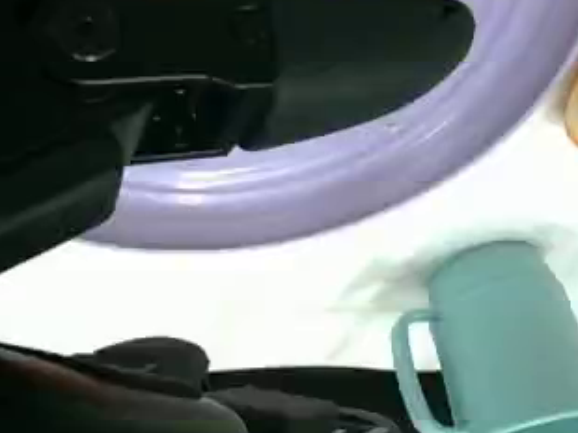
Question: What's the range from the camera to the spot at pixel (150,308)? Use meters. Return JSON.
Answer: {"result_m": 0.380}

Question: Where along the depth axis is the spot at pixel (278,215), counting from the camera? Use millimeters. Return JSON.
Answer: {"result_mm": 286}

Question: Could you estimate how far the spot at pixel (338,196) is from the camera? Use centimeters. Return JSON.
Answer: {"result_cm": 28.2}

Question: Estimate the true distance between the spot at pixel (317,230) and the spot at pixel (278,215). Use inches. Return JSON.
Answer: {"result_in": 0.6}

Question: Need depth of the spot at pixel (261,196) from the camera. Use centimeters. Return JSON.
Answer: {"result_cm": 28.3}

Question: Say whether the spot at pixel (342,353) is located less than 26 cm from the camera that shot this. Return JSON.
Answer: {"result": false}

